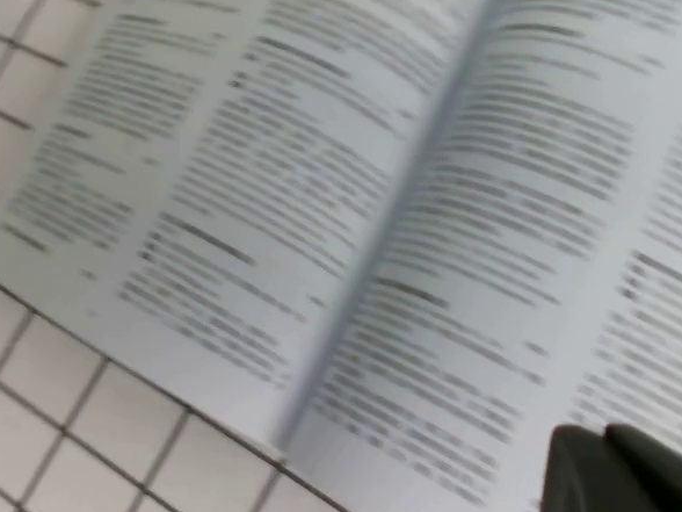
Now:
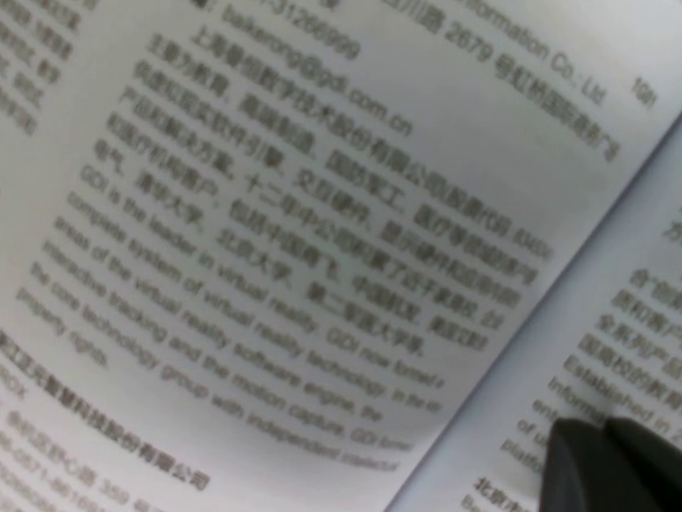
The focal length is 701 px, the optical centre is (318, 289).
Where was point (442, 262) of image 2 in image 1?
[348, 164]
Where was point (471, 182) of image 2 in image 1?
[356, 135]
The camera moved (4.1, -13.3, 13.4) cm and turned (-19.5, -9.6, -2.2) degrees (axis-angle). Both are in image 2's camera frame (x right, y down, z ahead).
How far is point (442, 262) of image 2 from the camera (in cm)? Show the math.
Match in image 1: (348, 164)
Lens distortion: small
Without the rotation = (348, 164) rotated by (19.5, 9.6, 2.2) degrees = (492, -113)
Parallax in y = -113 - 262 = -375 px
Pixels from centre = -113 - 289 = -402 px
Depth = (focal length * move down - pixels from centre * move ahead) / parallax = (701 * (-13.3) - (-402) * 13.4) / (-375) = (-9323.3 - (-5386.8)) / (-375) = -3936.5 / (-375) = 10.5 cm
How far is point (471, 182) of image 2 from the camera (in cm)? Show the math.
Match in image 1: (356, 135)
Lens distortion: small
Without the rotation = (356, 135) rotated by (19.5, 9.6, 2.2) degrees = (505, -152)
Parallax in y = -152 - 182 = -334 px
Pixels from centre = -152 - 289 = -441 px
Depth = (focal length * move down - pixels from centre * move ahead) / parallax = (701 * (-13.3) - (-441) * 13.4) / (-334) = (-9323.3 - (-5909.4)) / (-334) = -3413.9 / (-334) = 10.2 cm
